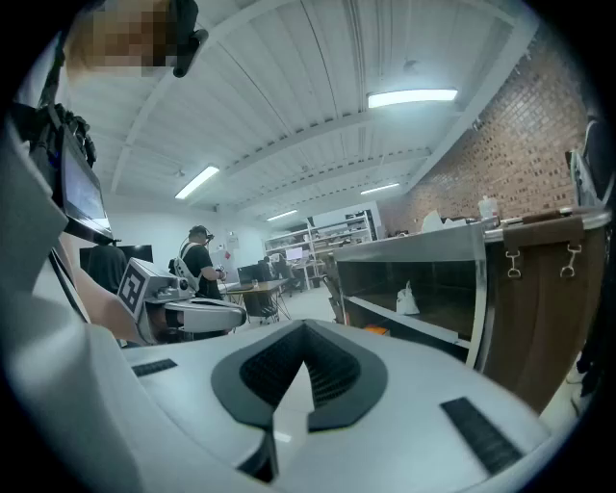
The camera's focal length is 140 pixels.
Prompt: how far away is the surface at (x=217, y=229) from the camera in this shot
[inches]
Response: It's roughly 131.5 in from the lens.

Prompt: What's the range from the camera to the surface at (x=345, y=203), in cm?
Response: Maybe 402.1 cm.

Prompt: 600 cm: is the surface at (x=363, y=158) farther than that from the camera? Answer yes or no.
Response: No.

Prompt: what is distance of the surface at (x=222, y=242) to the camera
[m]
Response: Maybe 3.413 m.

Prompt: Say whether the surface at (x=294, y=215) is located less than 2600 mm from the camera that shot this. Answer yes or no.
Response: No.

